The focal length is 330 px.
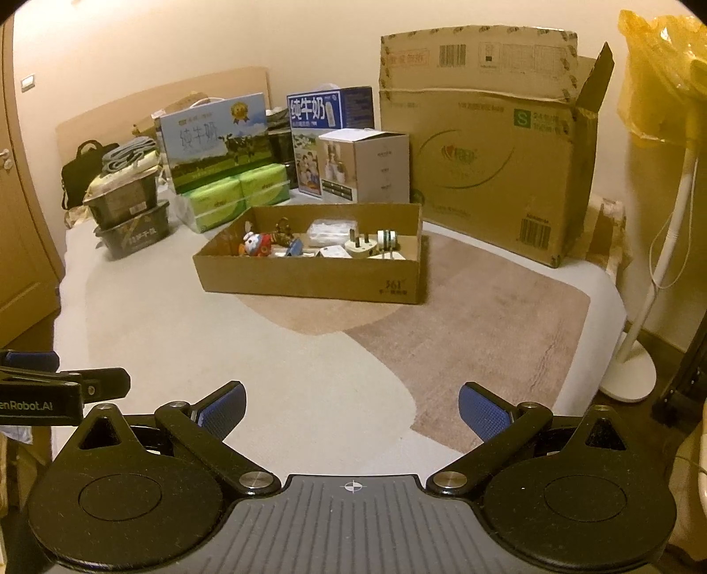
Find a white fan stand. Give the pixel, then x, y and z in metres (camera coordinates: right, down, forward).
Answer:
(632, 371), at (0.928, 0.220, 0.794)

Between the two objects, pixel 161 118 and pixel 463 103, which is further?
pixel 161 118

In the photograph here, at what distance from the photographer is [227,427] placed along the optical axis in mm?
101

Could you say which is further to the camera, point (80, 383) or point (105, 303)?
point (105, 303)

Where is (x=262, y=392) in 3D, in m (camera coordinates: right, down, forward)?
(-0.097, 0.093, 0.335)

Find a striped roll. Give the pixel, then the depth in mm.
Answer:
[388,239], 545 mm

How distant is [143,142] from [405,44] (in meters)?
1.19

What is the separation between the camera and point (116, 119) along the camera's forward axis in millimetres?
1180

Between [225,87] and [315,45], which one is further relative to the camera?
[225,87]

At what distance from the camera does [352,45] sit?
1.20 metres

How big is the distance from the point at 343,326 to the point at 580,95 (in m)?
0.48

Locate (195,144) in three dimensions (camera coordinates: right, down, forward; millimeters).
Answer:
(-374, -382, 649)

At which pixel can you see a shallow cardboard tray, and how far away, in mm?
(309,278), 442 mm

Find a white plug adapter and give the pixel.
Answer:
(360, 245)

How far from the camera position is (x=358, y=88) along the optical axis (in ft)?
1.96

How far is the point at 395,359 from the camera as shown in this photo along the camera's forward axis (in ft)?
1.20

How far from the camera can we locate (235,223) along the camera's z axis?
570mm

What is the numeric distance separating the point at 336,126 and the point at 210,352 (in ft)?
1.75

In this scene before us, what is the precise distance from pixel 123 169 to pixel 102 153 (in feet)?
1.28

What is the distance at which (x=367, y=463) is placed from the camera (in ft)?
0.86

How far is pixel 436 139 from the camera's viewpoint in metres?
0.54
